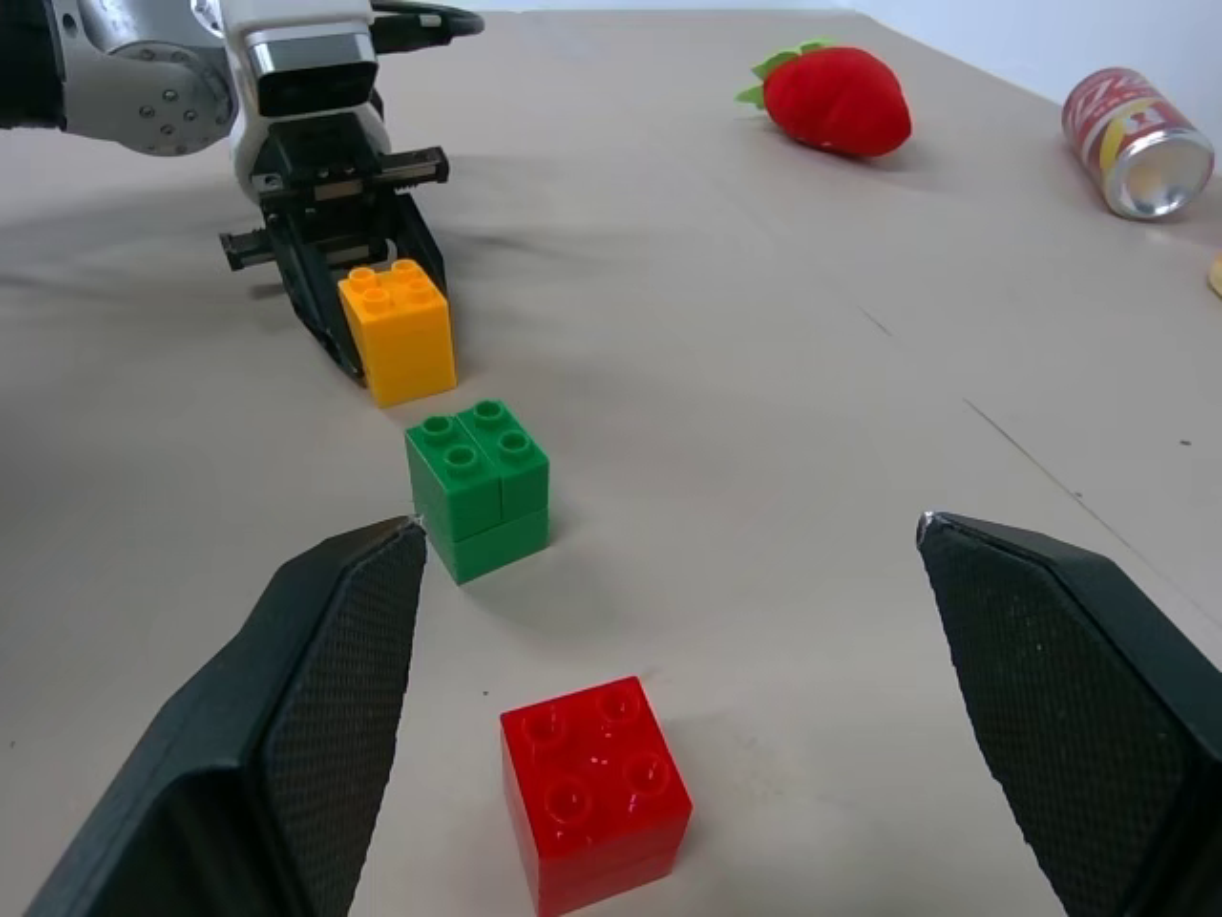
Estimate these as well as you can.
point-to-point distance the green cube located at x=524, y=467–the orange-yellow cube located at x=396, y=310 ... 3 inches
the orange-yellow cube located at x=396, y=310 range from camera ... 10 inches
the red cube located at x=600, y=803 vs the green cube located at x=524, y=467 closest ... the red cube
